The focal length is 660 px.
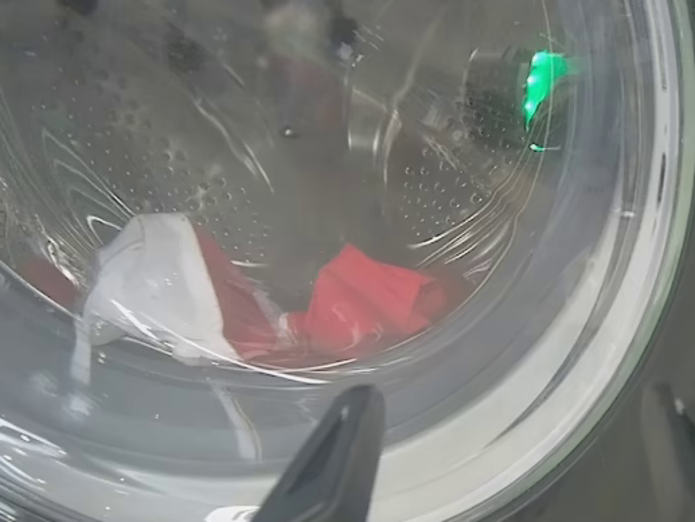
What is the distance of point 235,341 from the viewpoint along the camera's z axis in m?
0.374

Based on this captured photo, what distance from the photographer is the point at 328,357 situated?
1.193 feet

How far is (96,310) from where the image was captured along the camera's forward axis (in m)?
0.374

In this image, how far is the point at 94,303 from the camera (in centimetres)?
37.5

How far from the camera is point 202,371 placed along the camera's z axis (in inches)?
14.42

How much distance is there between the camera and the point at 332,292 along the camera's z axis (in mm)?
367

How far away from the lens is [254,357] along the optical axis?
37.1cm

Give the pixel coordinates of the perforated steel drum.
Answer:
(96, 136)

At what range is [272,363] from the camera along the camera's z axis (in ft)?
1.211

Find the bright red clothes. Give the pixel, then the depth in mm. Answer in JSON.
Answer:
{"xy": [358, 299], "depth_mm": 361}
